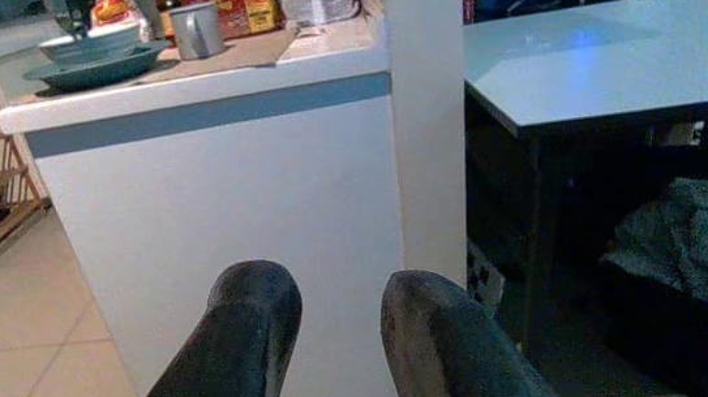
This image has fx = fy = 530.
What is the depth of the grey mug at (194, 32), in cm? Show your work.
Actual span ~ 7.1 cm
Endpoints: (175, 36), (219, 27)
Span in pixels = sqrt((219 - 175)**2 + (36 - 27)**2) = 45 px
Distance from the camera = focal length * actual span / span in pixels = 530 * 7.1 / 45 = 83.6 cm
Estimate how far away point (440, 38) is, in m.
0.66
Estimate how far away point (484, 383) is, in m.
0.06
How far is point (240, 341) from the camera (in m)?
0.07
